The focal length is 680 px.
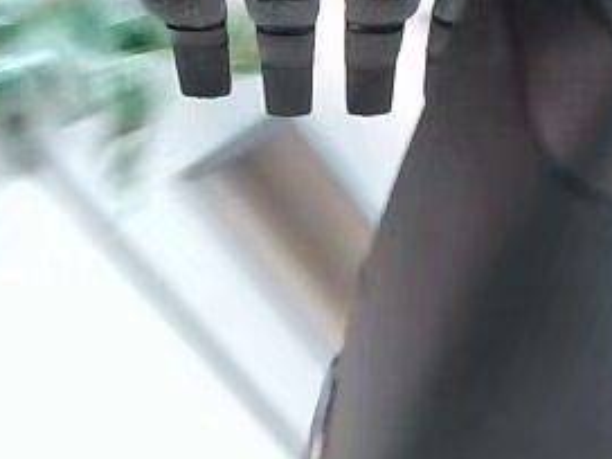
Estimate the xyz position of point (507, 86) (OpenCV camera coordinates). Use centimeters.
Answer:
(1.7, -1.2, 5.5)

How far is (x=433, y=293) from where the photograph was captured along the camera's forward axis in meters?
0.068

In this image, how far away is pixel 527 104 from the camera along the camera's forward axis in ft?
0.175

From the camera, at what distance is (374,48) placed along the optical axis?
159 mm

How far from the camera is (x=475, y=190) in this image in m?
0.060

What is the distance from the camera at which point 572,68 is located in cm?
4.9

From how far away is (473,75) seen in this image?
59mm

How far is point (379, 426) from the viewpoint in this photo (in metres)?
0.080

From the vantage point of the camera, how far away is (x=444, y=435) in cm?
7.4

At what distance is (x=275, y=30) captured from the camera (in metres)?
0.159
